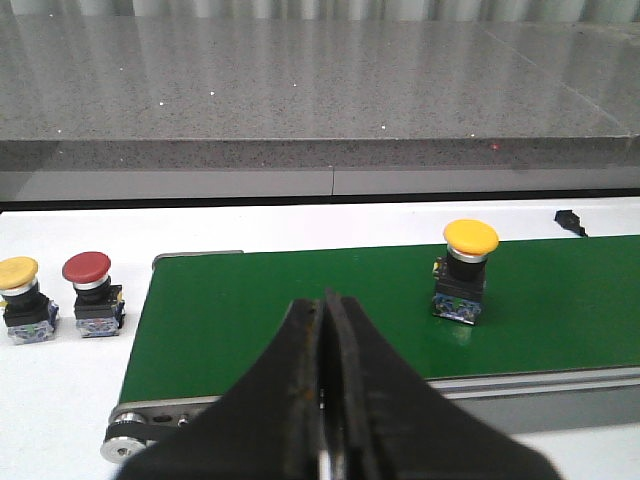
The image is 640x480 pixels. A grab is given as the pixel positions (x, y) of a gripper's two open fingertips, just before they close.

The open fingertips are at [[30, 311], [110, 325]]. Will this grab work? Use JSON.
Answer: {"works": false, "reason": "slips"}

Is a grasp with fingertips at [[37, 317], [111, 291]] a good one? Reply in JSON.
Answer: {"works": false, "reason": "finger_hits_object"}

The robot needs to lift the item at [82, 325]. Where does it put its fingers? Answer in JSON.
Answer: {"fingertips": [[57, 302], [129, 279]]}

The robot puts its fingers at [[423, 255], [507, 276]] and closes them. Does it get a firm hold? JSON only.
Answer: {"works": true}

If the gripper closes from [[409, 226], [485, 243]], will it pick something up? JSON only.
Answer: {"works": false, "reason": "slips"}

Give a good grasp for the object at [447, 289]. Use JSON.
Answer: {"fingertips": [[424, 258], [506, 272]]}

